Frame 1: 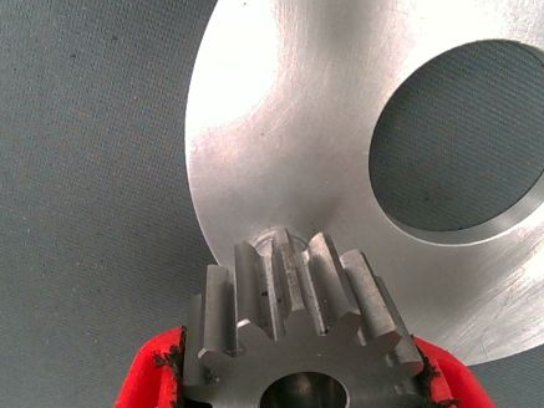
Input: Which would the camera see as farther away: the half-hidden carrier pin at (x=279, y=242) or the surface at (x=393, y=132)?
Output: surface at (x=393, y=132)
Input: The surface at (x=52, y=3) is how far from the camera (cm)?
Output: 10.1
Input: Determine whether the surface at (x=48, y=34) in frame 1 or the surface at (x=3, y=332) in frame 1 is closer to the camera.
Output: surface at (x=48, y=34) in frame 1
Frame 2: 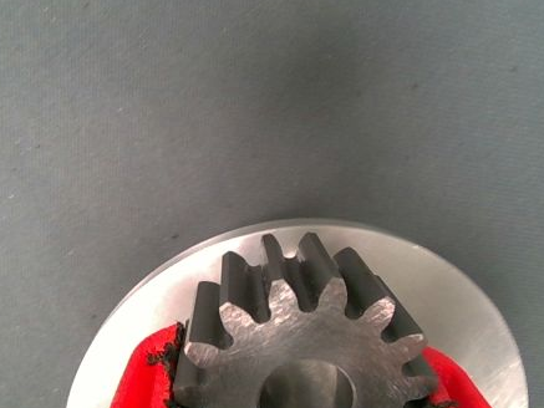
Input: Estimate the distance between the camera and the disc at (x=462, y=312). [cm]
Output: 13.7
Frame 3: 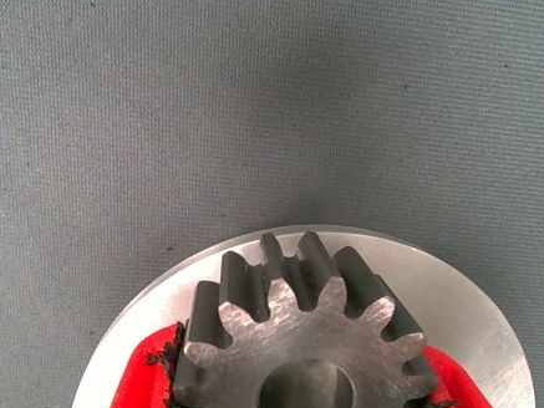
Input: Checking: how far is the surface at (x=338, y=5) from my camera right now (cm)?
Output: 11.8
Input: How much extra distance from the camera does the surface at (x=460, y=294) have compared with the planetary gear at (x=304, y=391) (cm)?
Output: 5.4
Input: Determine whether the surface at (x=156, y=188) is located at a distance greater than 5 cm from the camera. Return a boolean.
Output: true
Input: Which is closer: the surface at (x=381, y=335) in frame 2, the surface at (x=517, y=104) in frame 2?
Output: surface at (x=381, y=335) in frame 2
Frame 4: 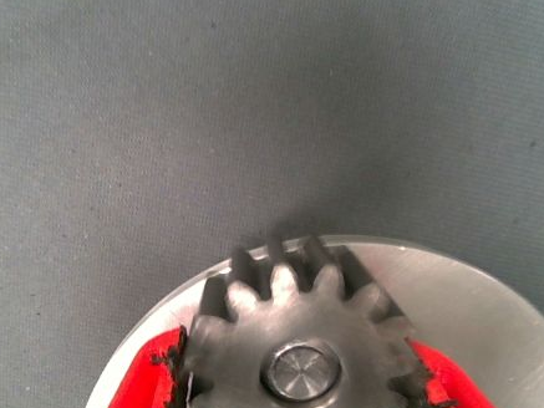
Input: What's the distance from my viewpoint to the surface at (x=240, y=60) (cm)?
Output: 10.8
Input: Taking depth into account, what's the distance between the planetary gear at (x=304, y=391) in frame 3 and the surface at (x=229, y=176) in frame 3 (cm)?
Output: 6.0
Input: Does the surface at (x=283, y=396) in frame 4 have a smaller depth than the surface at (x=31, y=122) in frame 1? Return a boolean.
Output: true
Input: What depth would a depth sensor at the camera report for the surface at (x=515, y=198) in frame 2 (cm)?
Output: 13.7
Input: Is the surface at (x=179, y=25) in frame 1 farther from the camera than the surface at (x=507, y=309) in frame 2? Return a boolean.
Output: false
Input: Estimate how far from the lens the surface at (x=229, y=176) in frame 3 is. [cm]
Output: 12.3
